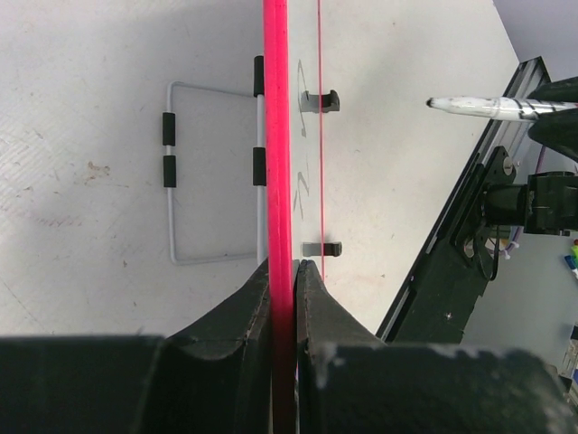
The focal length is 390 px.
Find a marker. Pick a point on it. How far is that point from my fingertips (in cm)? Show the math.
Where the fingertips would meet: at (289, 266), depth ≈ 14.9 cm
Marker: at (503, 108), depth ≈ 16.9 cm
Ahead = object depth − fingertip depth = 16.9 − 14.9 = 2.0 cm
Right of the fingertips ≈ 9.2 cm
Down from the fingertips ≈ -6.6 cm
Total distance = √(ahead² + right² + down²) = √(2.0² + 9.2² + (-6.6)²) = 11.5 cm
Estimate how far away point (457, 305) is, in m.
0.574
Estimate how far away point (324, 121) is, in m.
0.416
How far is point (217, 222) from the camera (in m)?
0.352
